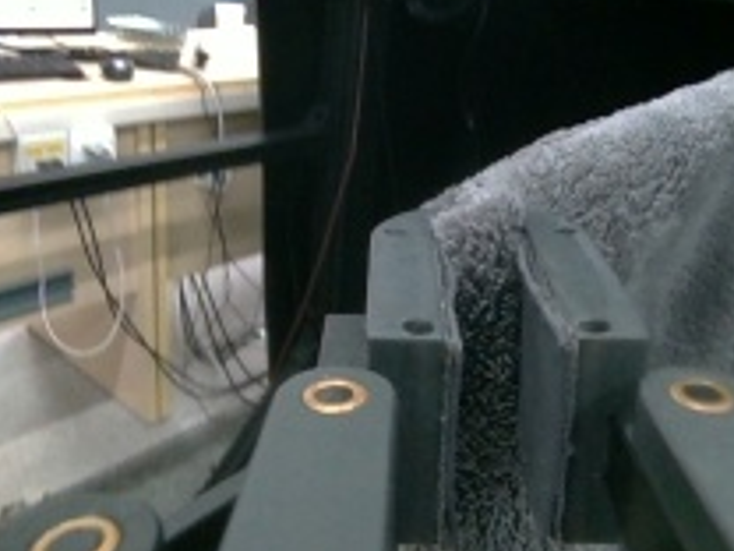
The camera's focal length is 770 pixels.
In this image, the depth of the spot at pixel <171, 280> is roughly 159 cm.
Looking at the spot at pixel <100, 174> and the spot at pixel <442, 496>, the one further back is the spot at pixel <100, 174>.
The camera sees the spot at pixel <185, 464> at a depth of 159 cm.
